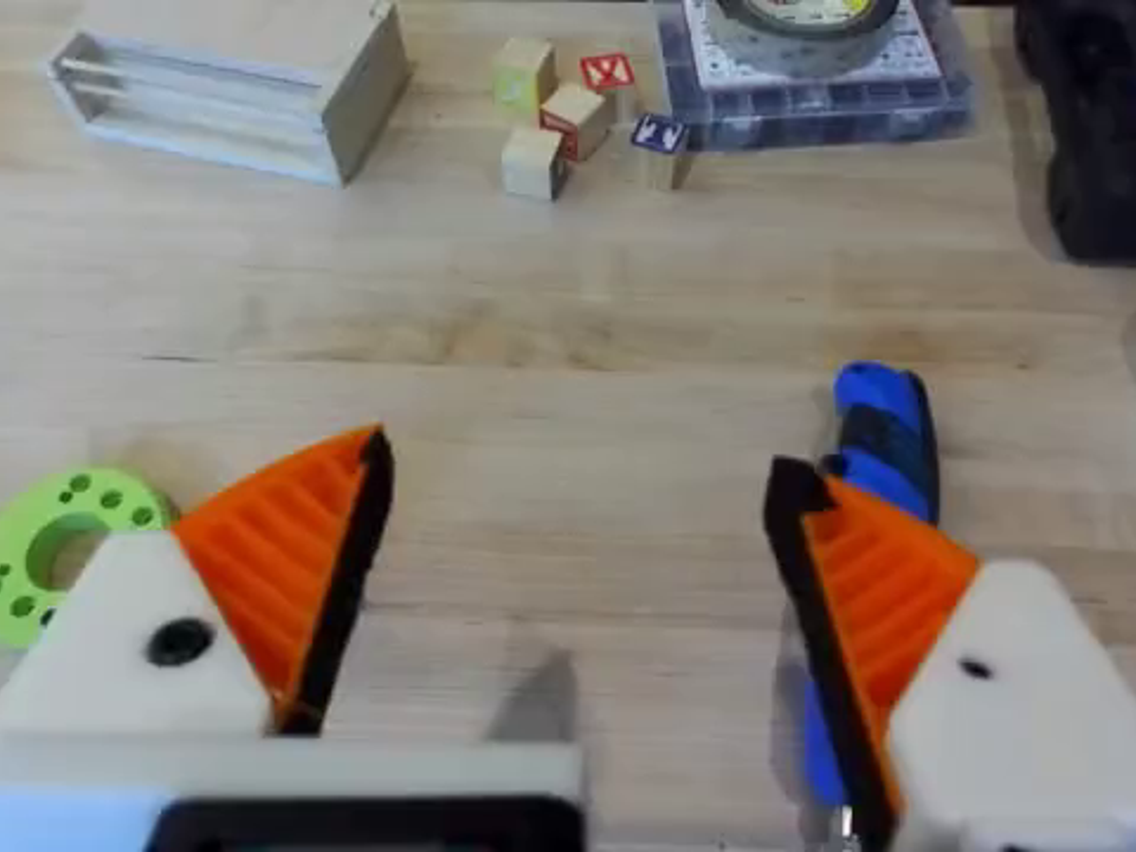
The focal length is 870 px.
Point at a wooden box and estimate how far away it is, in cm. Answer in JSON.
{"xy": [256, 84], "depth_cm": 52.1}
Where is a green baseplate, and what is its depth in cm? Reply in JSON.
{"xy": [88, 500], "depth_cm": 40.6}
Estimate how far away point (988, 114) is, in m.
0.553
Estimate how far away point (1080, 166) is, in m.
0.472
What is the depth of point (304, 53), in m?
0.515
